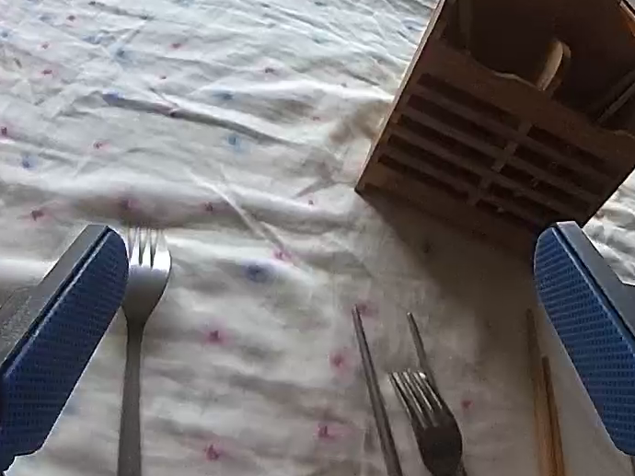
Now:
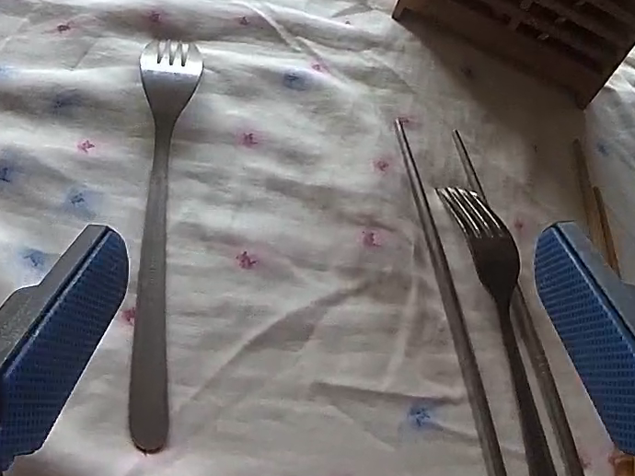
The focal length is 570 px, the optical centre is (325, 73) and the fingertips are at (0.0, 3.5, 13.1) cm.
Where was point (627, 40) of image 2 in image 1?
[585, 213]
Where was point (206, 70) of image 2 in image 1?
[174, 264]
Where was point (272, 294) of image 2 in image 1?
out of view
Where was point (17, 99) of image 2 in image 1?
out of view
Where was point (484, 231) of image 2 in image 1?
[431, 418]
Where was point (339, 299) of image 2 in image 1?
out of view
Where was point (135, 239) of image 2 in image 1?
[113, 433]
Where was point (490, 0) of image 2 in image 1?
[451, 180]
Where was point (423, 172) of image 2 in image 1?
[377, 359]
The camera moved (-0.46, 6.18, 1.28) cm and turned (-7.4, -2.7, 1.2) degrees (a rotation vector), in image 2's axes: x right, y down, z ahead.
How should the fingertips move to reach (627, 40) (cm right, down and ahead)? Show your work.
In image 1: (585, 213)
Lens distortion: too large to triangulate
Estimated depth ≈ 30.5 cm
Right of the camera ≈ 18.0 cm
Down from the camera ≈ -2.0 cm
From the fingertips = (right, down, depth) − fingertips = (18.0, -2.0, 30.5) − (0.0, 3.5, 13.1) = (18.0, -5.5, 17.4) cm
Between the fingers? no
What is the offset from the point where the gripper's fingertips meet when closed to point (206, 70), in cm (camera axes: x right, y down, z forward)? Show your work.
In image 1: (174, 264)
Lens distortion: too large to triangulate
Estimated depth ≈ 26.4 cm
Right of the camera = (x − centre x) × depth / focal length = (206 − 325) × 26.4 / 570 = -5.5 cm
Down from the camera = (y − centre y) × depth / focal length = (70 − 73) × 26.4 / 570 = -0.1 cm
From the fingertips = (right, down, depth) − fingertips = (-5.5, -0.1, 26.4) − (0.0, 3.5, 13.1) = (-5.5, -3.6, 13.3) cm
Between the fingers? no
